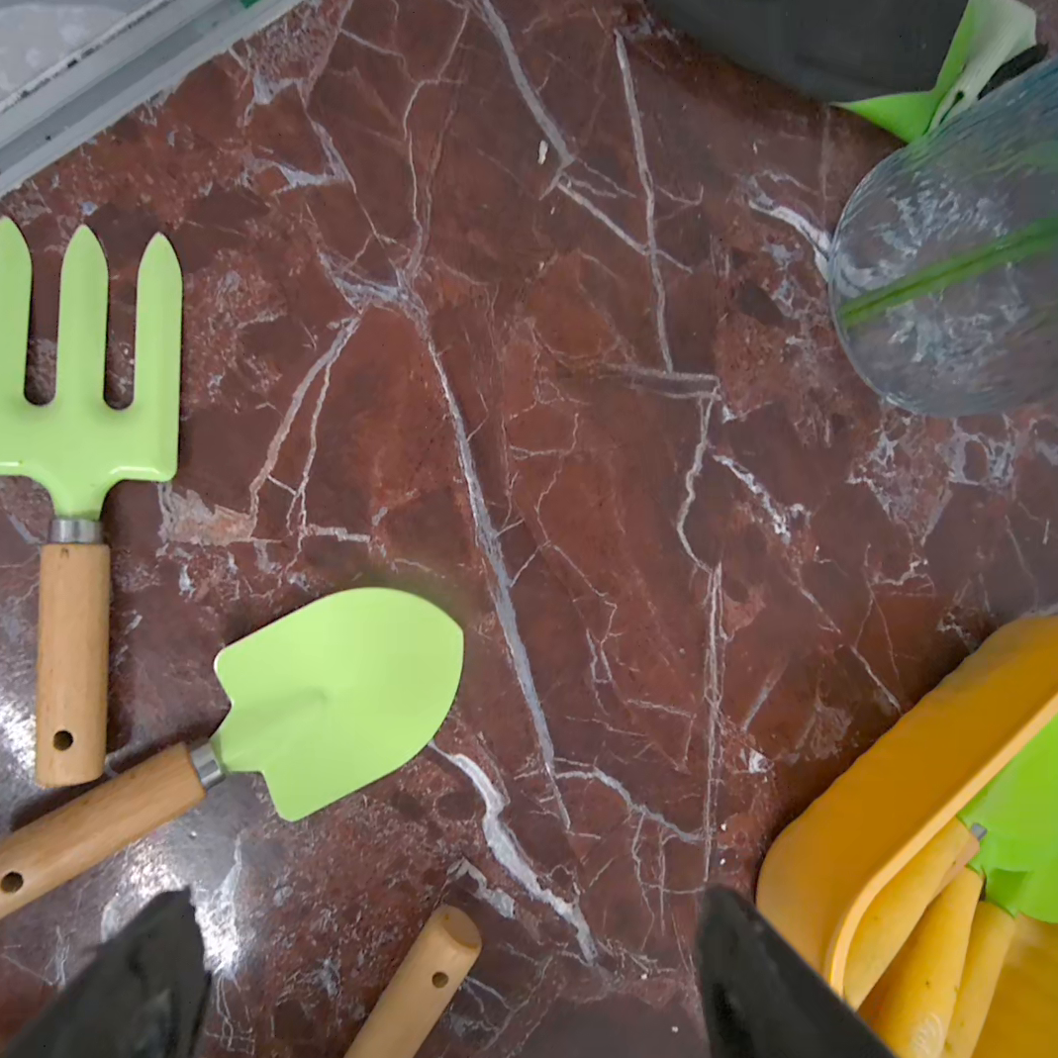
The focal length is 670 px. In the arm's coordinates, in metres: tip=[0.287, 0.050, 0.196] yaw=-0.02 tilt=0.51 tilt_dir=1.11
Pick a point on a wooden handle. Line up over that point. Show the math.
Wooden handle: pixel (155, 791)
Spot straight below the gripper: (342, 673)
Gap right in the image ≈ -0.069 m
Gap up in the image ≈ -0.034 m
Image right, in the arm's axes = (cos(yaw), sin(yaw)) = (cos(-0.02), sin(-0.02)) = (1.000, -0.020)
Image up, in the arm's axes = (-sin(yaw), cos(yaw)) = (0.020, 1.000)
Move = gap right × image right + gap up × image up = -0.069 × (1.000, -0.020) + (-0.034) × (0.020, 1.000) = (-0.070, -0.033) m
Goal = tip + move = (0.287, 0.050) + (-0.070, -0.033) = (0.217, 0.017) m
Length of the move = √((-0.070)² + (-0.033)²) = 0.077 m
Lined up already (within 0.02 m)? 0.077 ≥ 0.02, so no
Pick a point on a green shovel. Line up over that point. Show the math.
Green shovel: pixel (340, 680)
Spot straight below the gripper: (342, 673)
Gap right in the image ≈ 0.000 m
Gap up in the image ≈ -0.003 m
Image right, in the arm's axes = (cos(yaw), sin(yaw)) = (cos(-0.02), sin(-0.02)) = (1.000, -0.020)
Image up, in the arm's axes = (-sin(yaw), cos(yaw)) = (0.020, 1.000)
Move = gap right × image right + gap up × image up = 0.000 × (1.000, -0.020) + (-0.003) × (0.020, 1.000) = (0.000, -0.003) m
Goal = tip + move = (0.287, 0.050) + (0.000, -0.003) = (0.287, 0.047) m
Length of the move = √(0.000² + (-0.003)²) = 0.003 m
Lined up already (within 0.02 m)? 0.003 < 0.02, so yes
